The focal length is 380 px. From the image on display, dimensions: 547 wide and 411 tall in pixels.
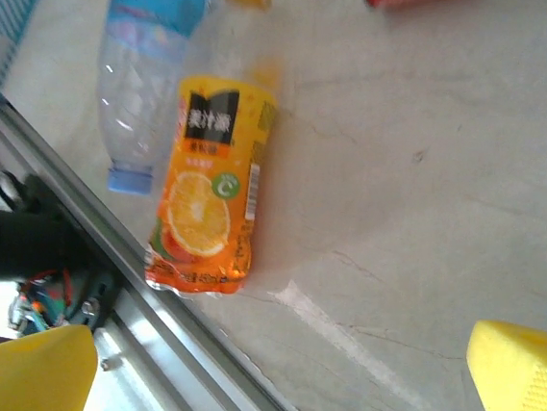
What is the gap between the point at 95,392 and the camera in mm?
321

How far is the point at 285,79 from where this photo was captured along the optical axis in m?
0.258

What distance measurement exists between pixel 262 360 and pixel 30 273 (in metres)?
0.224

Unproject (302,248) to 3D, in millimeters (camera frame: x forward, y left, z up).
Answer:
(236, -18, -27)

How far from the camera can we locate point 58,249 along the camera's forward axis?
1.108 feet

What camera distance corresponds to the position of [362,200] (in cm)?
21.9

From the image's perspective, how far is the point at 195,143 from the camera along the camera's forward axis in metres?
0.214

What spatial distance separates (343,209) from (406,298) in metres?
0.060

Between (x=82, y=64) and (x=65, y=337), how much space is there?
393mm

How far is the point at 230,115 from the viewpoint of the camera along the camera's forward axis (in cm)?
21.1

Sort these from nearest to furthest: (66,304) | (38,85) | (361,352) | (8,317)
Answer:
(361,352), (66,304), (8,317), (38,85)

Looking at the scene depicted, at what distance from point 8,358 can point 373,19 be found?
241 millimetres

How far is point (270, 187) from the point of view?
0.832 ft

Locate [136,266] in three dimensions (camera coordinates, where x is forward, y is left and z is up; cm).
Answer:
(31.4, 11.4, -5.0)

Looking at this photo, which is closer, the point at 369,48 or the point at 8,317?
the point at 369,48

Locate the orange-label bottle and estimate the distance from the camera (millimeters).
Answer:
(207, 199), 211 millimeters

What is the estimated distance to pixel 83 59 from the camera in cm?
39.6

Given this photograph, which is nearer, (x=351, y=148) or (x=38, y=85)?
(x=351, y=148)
